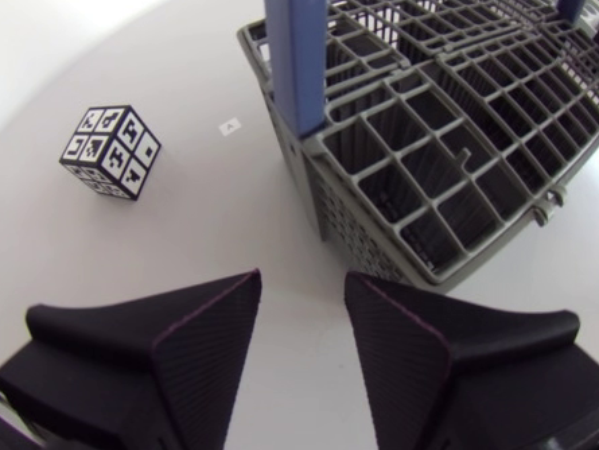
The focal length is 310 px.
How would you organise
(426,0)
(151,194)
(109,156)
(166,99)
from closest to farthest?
(426,0) < (109,156) < (151,194) < (166,99)

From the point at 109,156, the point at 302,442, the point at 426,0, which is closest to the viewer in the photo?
the point at 426,0

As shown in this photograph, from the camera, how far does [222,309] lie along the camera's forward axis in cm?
7.5

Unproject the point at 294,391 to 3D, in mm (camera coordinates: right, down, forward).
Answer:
(-4, 107, 175)

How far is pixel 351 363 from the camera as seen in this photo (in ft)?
0.58

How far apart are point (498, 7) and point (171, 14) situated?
0.47 meters

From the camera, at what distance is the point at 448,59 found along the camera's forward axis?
11.2cm

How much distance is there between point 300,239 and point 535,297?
18.2 cm

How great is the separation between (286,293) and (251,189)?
84 mm

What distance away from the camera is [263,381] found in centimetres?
17.9

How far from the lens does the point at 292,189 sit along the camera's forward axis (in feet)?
0.74

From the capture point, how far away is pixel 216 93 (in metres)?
0.28

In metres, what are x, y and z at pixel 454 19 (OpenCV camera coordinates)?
(0.085, -0.110, 0.123)

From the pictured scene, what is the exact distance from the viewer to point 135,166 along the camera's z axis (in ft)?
0.76

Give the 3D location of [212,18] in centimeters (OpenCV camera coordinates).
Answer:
(-12.6, -28.8, 34.5)

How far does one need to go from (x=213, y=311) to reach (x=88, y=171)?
211mm

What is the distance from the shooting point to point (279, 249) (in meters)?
0.21

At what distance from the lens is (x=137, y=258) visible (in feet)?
0.73

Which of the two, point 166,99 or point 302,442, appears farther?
point 166,99

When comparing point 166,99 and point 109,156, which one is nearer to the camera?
point 109,156

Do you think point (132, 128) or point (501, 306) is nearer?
point (501, 306)

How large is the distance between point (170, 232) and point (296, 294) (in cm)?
11.1

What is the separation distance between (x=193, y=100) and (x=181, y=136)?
47 millimetres
